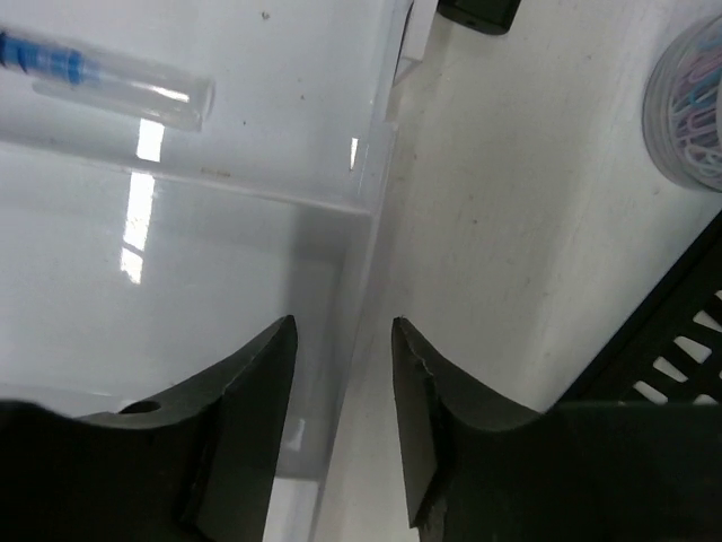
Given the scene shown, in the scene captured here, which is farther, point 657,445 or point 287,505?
point 287,505

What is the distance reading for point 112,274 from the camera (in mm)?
140

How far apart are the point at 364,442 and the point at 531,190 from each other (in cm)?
11.1

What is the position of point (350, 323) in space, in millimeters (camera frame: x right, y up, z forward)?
(-4, -16, 157)

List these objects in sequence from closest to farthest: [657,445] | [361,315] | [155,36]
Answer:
[657,445] < [155,36] < [361,315]

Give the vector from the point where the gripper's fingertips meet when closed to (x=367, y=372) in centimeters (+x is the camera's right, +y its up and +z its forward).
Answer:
(0.8, -1.8, 1.3)

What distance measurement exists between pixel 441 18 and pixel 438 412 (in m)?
0.122

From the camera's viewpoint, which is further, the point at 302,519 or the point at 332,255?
the point at 302,519

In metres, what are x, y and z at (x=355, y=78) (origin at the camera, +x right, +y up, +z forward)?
(-0.002, 0.062, 0.137)

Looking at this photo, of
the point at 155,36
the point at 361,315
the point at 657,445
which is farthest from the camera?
the point at 361,315

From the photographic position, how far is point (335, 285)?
153 millimetres

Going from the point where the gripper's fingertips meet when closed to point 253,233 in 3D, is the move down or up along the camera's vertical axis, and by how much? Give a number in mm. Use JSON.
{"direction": "up", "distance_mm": 31}

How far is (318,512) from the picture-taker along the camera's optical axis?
175 mm

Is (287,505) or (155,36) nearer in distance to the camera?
(155,36)

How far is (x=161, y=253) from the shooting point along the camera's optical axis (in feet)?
0.465

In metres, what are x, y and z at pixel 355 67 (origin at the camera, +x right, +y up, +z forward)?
(-0.002, 0.065, 0.136)

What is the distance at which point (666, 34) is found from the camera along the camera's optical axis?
14.6 centimetres

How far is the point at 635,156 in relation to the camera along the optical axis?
0.155 m

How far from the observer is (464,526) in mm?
59

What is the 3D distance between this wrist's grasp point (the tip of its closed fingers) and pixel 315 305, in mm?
13

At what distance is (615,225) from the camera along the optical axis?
161 millimetres

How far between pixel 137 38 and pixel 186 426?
0.118m

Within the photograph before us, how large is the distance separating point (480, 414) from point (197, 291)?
0.107 meters

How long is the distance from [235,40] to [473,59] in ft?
0.242

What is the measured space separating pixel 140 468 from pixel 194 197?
10.5 cm

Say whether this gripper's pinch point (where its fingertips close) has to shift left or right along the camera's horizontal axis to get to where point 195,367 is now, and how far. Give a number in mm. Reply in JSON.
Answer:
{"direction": "left", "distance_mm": 51}

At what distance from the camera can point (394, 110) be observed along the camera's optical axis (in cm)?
14.1
